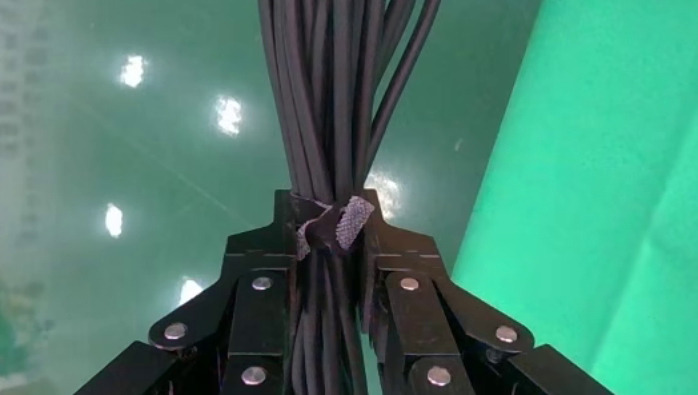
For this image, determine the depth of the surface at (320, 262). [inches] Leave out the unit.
5.9
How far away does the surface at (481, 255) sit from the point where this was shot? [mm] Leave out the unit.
450
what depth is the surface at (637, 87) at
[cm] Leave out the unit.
37.3
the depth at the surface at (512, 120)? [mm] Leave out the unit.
426
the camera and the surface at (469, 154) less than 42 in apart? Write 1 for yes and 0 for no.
1
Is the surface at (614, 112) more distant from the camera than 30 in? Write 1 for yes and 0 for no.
0
